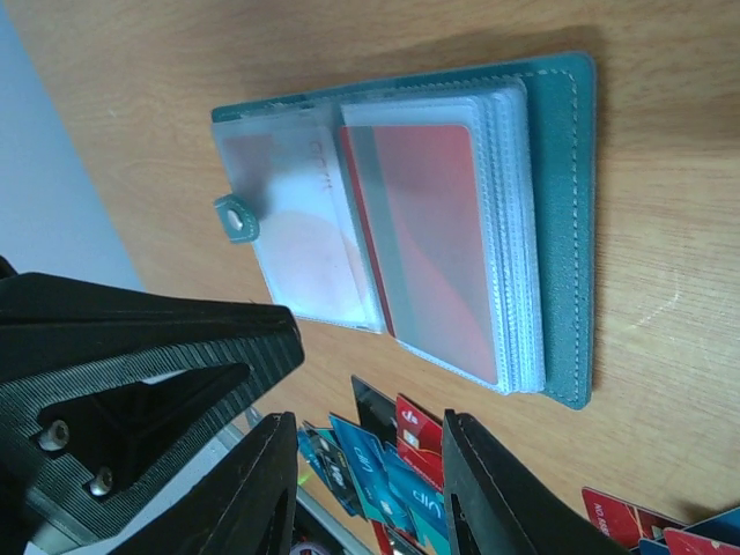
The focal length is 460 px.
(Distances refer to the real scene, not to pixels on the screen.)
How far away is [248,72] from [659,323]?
0.598ft

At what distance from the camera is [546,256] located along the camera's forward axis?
12.4cm

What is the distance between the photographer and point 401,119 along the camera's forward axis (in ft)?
0.412

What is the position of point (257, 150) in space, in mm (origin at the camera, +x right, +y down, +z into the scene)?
(-44, -50, 184)

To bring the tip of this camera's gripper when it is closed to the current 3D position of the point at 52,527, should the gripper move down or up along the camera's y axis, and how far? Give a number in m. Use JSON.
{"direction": "down", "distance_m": 0.032}

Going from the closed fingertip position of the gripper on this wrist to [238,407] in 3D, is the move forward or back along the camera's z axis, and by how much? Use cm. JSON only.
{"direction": "forward", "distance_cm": 3.7}

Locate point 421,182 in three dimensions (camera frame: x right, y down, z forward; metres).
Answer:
(0.016, -0.027, 0.132)

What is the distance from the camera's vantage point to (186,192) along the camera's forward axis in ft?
1.055

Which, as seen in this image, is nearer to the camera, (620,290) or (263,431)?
(263,431)

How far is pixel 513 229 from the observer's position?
11.9cm

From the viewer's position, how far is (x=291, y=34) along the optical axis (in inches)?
6.54

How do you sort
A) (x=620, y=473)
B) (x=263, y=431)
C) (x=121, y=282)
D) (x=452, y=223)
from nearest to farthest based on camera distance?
(x=263, y=431)
(x=452, y=223)
(x=620, y=473)
(x=121, y=282)

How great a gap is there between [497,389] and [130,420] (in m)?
0.117

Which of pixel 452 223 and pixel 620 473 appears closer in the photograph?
pixel 452 223

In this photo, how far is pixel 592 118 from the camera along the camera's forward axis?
0.101 metres

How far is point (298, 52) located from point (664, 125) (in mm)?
125

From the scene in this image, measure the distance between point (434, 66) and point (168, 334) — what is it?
0.104m

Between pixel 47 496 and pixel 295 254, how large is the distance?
117mm

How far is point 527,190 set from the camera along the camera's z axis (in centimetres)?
11.5

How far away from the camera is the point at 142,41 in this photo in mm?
259

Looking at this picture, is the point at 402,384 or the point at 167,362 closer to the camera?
the point at 167,362

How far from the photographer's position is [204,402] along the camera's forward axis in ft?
0.434

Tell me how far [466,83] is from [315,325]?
18.1 centimetres

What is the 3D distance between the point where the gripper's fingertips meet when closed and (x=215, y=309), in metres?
0.058

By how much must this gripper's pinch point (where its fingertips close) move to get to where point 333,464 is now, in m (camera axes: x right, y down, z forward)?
(-0.027, 0.119, 0.268)

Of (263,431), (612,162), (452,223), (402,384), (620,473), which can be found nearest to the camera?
(263,431)

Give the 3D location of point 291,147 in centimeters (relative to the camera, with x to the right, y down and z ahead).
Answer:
(-2.8, -4.8, 17.1)
